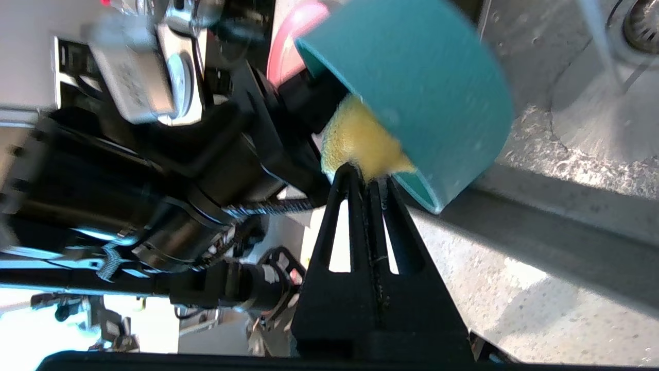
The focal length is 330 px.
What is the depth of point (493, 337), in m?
0.347
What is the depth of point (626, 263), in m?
0.340
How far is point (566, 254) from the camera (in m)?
0.344
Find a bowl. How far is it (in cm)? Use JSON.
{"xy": [427, 87], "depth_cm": 12.3}
